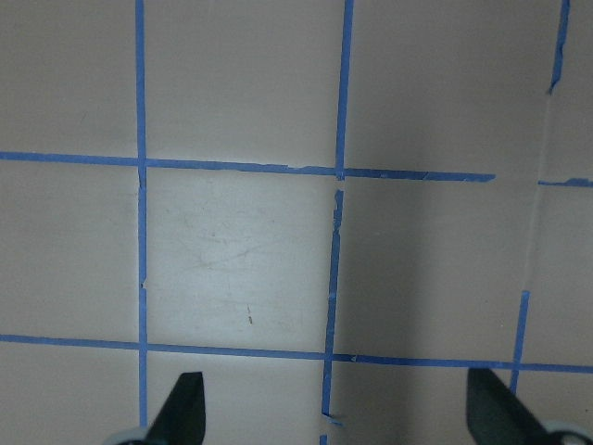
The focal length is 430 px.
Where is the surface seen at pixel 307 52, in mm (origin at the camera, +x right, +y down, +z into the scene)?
(4, -193, 493)

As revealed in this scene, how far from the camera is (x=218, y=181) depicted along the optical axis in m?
0.521

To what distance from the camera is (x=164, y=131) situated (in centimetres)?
51.2

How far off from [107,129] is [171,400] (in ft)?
1.505

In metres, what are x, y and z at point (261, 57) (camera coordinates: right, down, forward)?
(-0.048, -0.187, 0.495)

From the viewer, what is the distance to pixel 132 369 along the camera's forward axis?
566 mm

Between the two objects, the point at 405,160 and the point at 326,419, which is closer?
the point at 405,160

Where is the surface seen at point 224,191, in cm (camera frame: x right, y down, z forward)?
(-9.6, -3.7, 52.3)

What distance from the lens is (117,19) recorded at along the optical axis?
0.489 meters

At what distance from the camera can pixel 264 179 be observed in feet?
1.707

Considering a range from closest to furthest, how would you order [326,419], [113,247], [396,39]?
[396,39] < [113,247] < [326,419]

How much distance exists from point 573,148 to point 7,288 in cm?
71.5

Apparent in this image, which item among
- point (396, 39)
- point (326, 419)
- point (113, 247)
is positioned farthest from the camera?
point (326, 419)

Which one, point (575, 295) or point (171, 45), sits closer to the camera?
point (171, 45)

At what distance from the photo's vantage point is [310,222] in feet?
1.735

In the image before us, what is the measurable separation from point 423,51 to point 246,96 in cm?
20.8

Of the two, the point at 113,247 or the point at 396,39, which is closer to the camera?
the point at 396,39

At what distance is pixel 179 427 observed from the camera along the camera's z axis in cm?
12.0

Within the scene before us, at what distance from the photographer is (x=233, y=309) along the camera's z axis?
0.550 m

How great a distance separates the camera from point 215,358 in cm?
56.1

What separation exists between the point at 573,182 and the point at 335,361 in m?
0.363

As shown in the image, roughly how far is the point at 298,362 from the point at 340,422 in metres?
0.101

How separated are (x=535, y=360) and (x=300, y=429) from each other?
31.9cm
